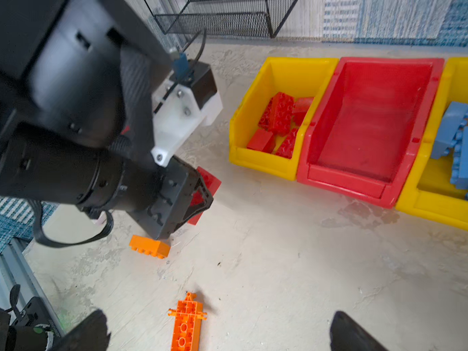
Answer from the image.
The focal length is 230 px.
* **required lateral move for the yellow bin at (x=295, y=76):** Right
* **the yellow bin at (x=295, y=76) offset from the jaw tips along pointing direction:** 38.0 cm
